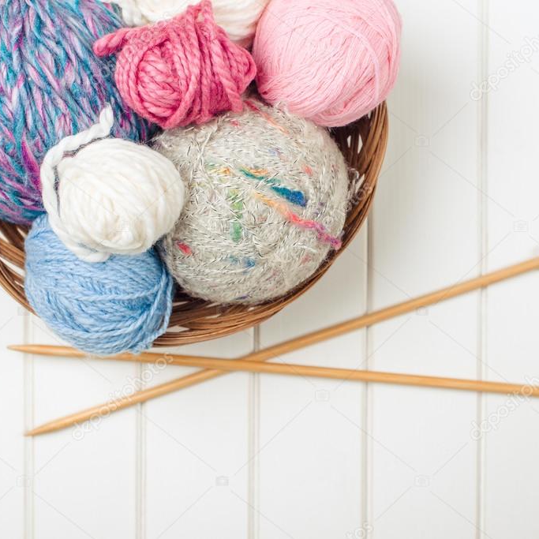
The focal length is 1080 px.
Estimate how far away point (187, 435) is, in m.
0.509
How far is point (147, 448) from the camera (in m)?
0.510
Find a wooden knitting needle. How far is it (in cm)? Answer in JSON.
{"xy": [353, 374], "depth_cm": 49.8}
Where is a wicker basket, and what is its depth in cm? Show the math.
Position in the image: (196, 311)
Opposite edges: (6, 288), (371, 201)
Size in the image = sqrt((371 - 6)^2 + (288 - 201)^2) = 375 px
Actual size ≈ 15.8 cm
Distance from the camera = focal length * actual size / size in the image = 1080 * 15.8 / 375 = 45.5 cm
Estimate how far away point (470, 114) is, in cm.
50.2
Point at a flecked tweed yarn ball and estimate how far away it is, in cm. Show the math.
Position in the image: (253, 204)
Opposite edges: (213, 301), (292, 115)
Size in the image = sqrt((292 - 213)^2 + (301 - 115)^2) = 202 px
Actual size ≈ 7.7 cm
Distance from the camera = focal length * actual size / size in the image = 1080 * 7.7 / 202 = 41.2 cm
